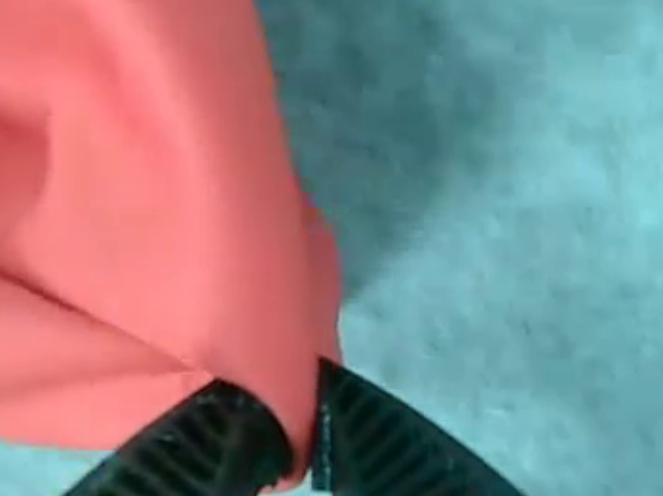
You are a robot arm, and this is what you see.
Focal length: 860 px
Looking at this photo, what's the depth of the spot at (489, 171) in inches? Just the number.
8.7
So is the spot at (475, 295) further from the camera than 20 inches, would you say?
No
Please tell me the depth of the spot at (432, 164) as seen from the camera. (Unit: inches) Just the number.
8.7
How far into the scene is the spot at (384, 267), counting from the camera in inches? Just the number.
9.2
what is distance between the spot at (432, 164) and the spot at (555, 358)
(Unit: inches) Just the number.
2.7
